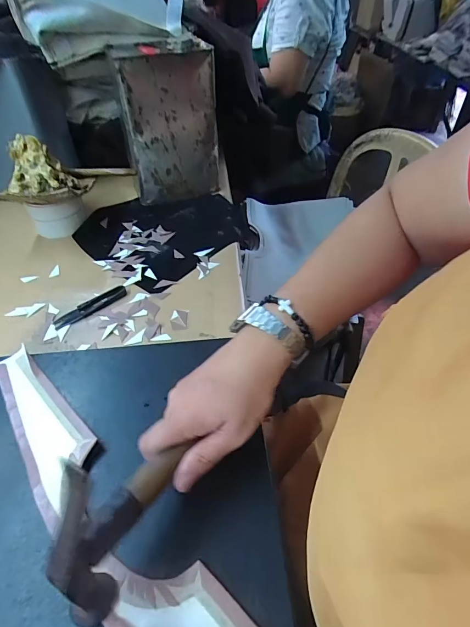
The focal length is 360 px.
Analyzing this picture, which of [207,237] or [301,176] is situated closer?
[207,237]

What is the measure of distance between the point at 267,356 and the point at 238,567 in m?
0.155

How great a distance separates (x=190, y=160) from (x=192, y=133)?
0.146 feet

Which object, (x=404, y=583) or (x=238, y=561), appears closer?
(x=404, y=583)

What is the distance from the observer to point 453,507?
11.4cm

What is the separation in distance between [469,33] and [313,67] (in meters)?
1.071

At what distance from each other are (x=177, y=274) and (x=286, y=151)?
31.95 inches

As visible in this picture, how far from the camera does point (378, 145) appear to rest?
0.891 m

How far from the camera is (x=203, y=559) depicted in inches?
10.44

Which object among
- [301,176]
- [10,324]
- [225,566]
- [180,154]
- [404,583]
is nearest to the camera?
[404,583]

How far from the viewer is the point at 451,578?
0.394 feet

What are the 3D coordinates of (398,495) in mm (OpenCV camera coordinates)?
(61, 68, 135)

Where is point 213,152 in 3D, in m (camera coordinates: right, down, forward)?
(-0.039, -0.288, 0.649)

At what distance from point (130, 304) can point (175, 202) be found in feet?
0.867

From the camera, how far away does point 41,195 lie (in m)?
0.516

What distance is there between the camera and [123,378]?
0.377 m

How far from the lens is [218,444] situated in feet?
0.897

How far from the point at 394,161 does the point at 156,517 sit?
91.4 cm

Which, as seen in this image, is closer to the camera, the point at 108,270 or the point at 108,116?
the point at 108,270

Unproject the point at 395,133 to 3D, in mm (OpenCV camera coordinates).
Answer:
(375, -423, 846)

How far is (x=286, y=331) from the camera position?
297 mm

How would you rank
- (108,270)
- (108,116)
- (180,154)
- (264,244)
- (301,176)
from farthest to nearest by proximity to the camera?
1. (301,176)
2. (264,244)
3. (108,116)
4. (180,154)
5. (108,270)

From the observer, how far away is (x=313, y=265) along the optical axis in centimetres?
33.2
